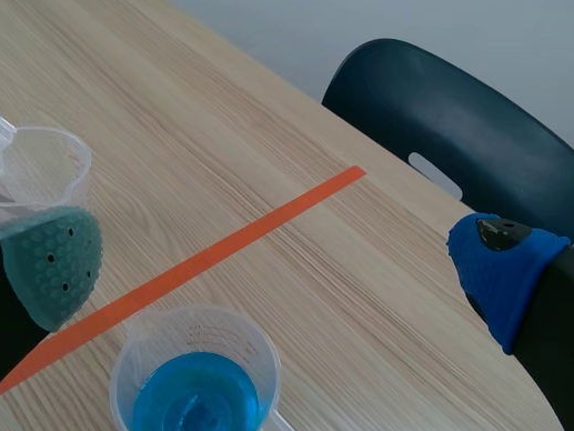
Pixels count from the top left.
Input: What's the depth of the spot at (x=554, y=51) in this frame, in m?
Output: 1.09 m.
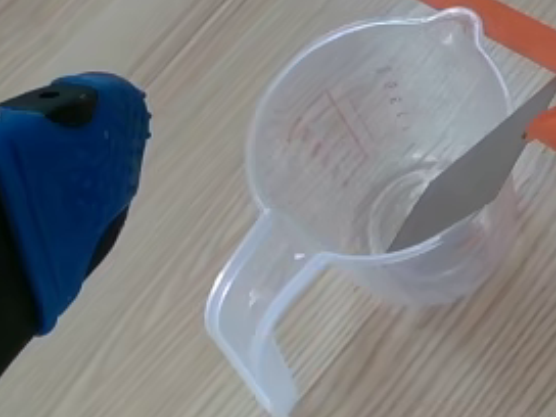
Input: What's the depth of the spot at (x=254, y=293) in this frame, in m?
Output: 0.27 m.
